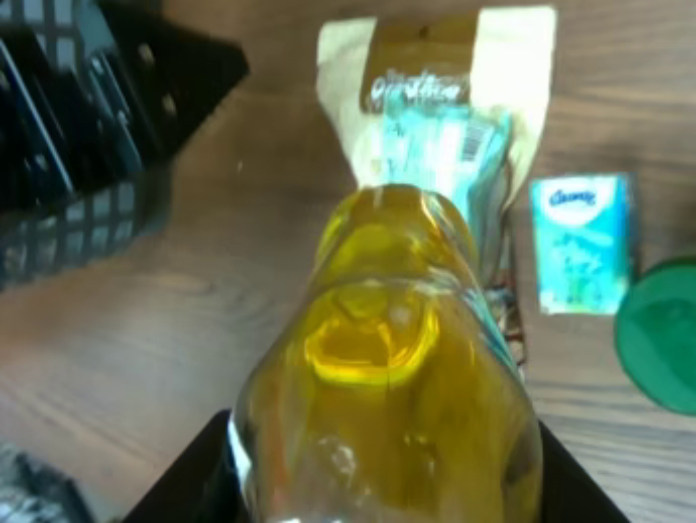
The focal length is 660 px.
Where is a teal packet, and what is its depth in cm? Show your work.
Pixel: (580, 202)
Opposite edges: (579, 176), (584, 313)
Apparent size = sqrt((584 - 579)**2 + (313 - 176)**2) = 137 px
Physical size ~ 7.4 cm
Distance from the camera = focal length * physical size / apparent size = 660 * 7.4 / 137 = 35.6 cm
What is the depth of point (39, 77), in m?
0.238
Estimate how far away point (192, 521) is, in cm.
6.4
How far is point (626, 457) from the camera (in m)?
0.376
